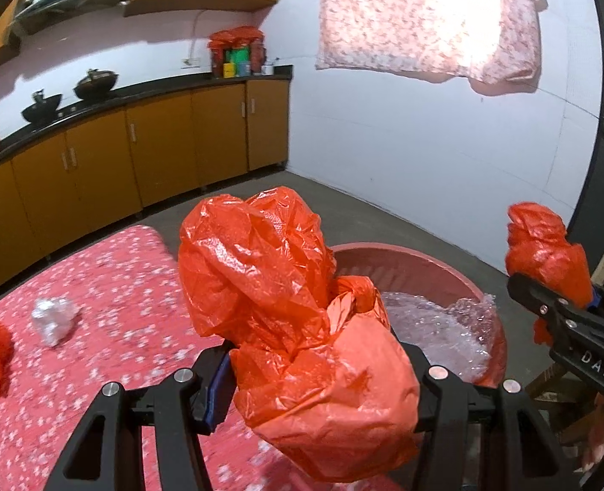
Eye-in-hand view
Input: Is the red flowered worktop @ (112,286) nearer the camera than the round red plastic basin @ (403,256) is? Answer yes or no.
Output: Yes.
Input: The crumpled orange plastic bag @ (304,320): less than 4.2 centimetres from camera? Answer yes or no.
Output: No.
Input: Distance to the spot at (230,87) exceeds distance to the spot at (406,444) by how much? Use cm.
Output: 135.4
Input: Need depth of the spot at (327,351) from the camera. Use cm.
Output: 7.1
